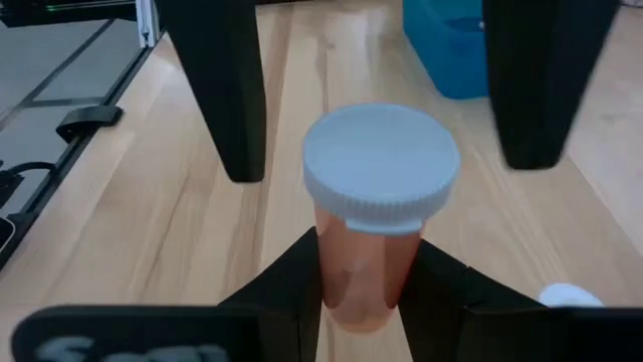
(1) left or right: which way should the blue bin at pixel (458,45) move to be centred horizontally in the shot?
Solution: Left.
(2) To end up at the round white cap at pixel (383,155), does the blue bin at pixel (458,45) have to move farther from the camera or closer to it?
Solution: Closer.
(3) With fingers that open to 4 cm, is the round white cap at pixel (383,155) narrow enough for the gripper to close around it?
Solution: Yes.
(4) To land on the blue bin at pixel (458,45), should the round white cap at pixel (383,155) move up or down on screen?
Solution: Up.
